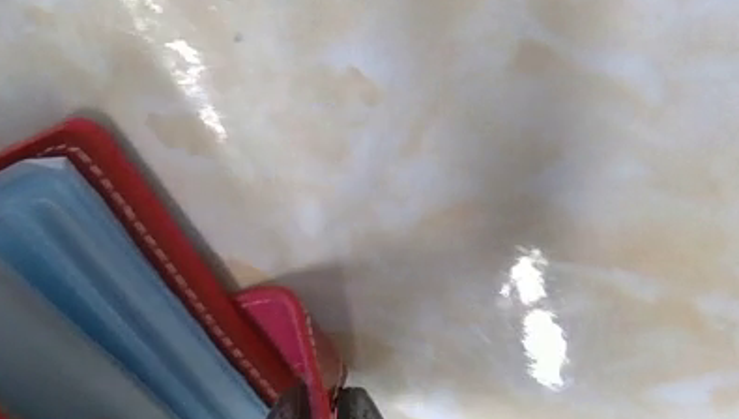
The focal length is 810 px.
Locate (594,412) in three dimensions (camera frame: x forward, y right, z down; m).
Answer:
(0.144, 0.040, 0.037)

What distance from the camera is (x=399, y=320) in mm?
140

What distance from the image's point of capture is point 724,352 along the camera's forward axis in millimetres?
130

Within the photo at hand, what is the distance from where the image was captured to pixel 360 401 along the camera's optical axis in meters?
0.13

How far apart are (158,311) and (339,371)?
0.115 ft

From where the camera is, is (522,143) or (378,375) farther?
(378,375)

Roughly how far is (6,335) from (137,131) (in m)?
0.04

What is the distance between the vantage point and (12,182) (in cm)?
12.7

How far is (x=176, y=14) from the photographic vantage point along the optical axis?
0.11m

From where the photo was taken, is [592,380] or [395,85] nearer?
[395,85]

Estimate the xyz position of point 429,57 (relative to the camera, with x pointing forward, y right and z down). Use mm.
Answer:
(110, 8, -20)

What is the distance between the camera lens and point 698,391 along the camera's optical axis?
0.14m

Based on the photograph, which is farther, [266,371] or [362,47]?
[266,371]

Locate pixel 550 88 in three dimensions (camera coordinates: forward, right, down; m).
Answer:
(0.109, 0.024, -0.016)

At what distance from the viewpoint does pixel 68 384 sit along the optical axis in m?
0.14

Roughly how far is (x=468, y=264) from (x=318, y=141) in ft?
0.10

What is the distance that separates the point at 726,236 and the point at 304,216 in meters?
0.06

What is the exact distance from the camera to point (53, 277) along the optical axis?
0.13 metres

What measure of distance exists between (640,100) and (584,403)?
0.198ft

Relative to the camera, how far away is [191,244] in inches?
5.47

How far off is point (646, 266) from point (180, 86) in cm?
7.5
